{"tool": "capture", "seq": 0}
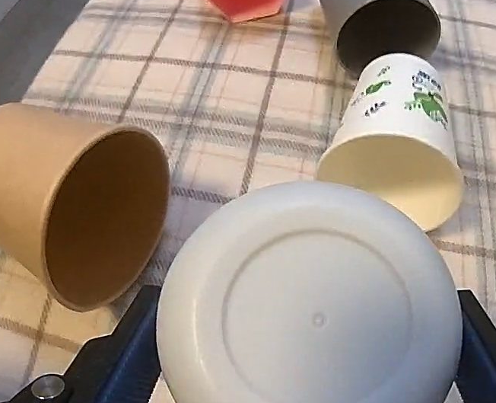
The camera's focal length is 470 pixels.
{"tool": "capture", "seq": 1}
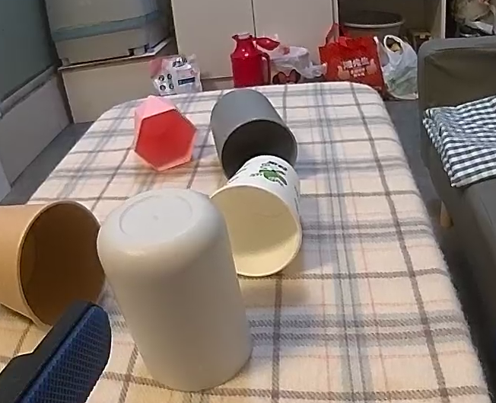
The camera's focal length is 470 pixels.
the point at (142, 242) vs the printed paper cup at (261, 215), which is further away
That would be the printed paper cup at (261, 215).
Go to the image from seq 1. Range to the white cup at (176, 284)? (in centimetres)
I'd estimate 22.3 cm.
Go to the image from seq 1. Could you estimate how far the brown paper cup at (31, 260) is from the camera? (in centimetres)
The depth is 36.8 cm.
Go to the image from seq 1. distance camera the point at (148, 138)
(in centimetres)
About 48.0 cm.
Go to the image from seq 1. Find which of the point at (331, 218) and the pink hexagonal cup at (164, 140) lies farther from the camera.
Farther: the pink hexagonal cup at (164, 140)
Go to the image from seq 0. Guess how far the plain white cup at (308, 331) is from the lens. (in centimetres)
Roughly 9.3 cm from the viewpoint.
